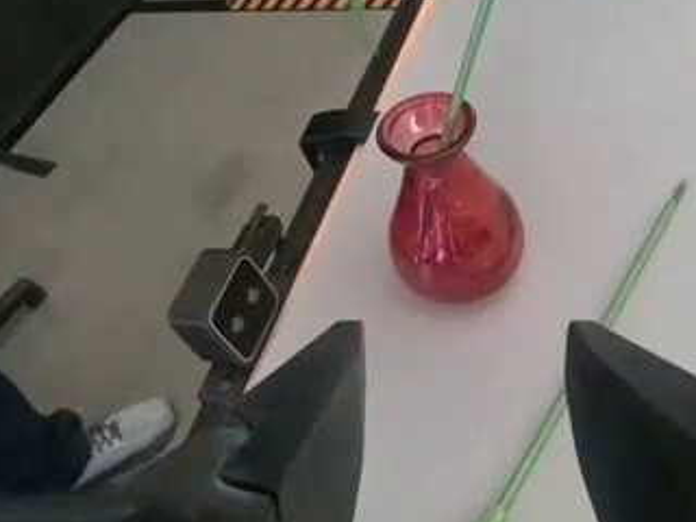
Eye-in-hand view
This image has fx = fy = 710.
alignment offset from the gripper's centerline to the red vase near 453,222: right 1.2 cm; down 5.9 cm
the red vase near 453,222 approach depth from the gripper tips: 21.6 cm
